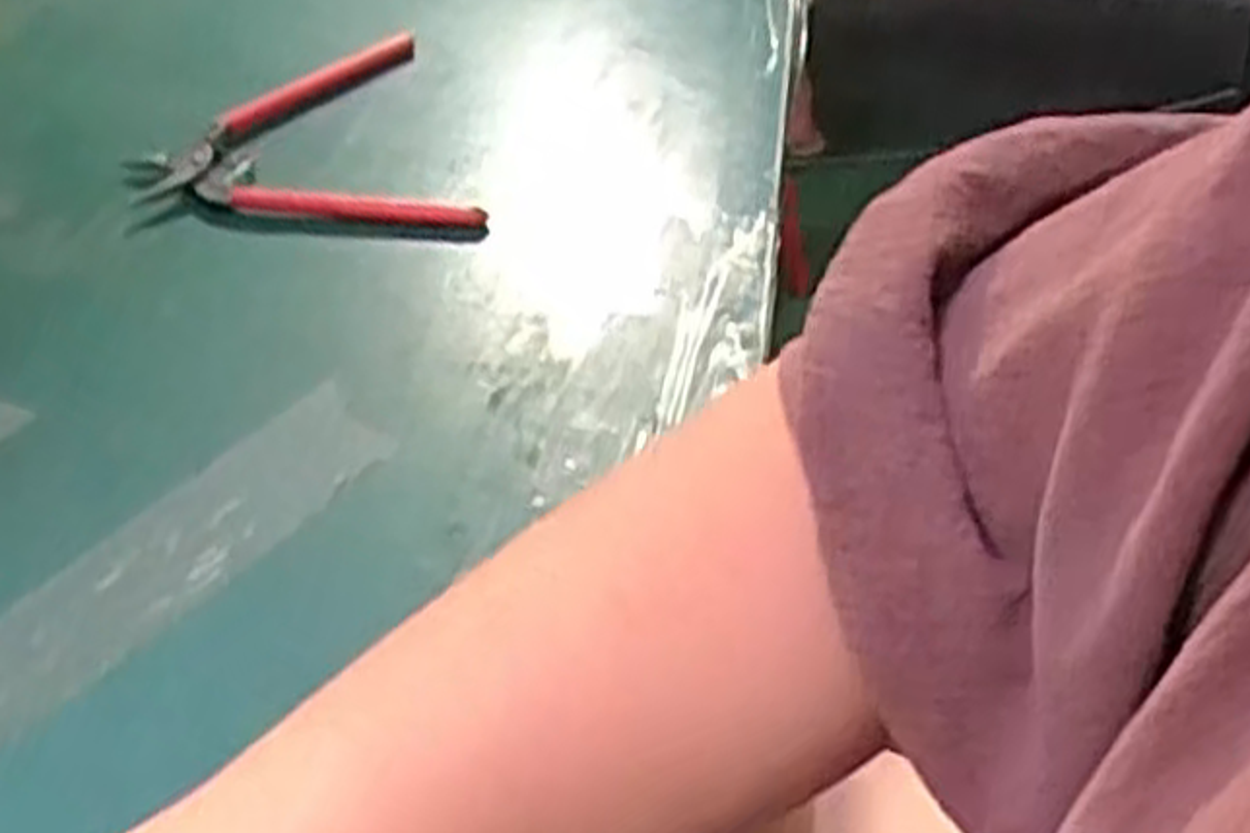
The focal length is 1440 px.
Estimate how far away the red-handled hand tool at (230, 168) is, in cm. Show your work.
Edge pixels: (125, 164), (487, 232)
True size across the view ≈ 14.8 cm
Size in the image = √((487 − 125)² + (232 − 164)²) = 368 px
Distance = focal length × true size / size in the image = 1440 × 14.8 / 368 = 57.9 cm
